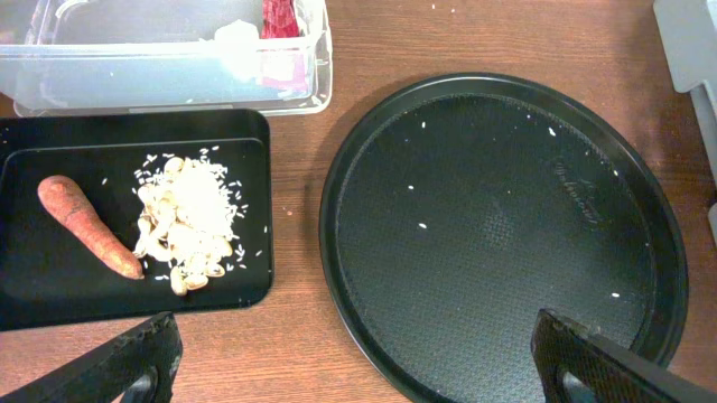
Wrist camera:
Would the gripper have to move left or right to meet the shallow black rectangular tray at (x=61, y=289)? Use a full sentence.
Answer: Aligning the TCP with the shallow black rectangular tray at (x=61, y=289) requires a shift to the left.
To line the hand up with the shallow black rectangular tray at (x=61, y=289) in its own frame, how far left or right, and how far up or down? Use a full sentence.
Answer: In gripper coordinates, pointing the fingers straight at the shallow black rectangular tray at (x=61, y=289) calls for a shift of 10.3 inches left and 5.3 inches down.
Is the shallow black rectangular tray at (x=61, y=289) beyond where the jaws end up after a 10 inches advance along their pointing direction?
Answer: Nope.
